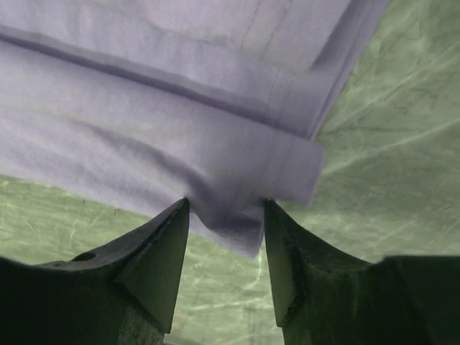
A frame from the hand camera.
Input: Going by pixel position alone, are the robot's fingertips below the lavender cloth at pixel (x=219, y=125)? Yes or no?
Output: Yes.
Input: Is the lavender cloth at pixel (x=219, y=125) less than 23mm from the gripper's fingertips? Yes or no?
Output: No.
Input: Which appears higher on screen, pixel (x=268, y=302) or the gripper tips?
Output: The gripper tips.
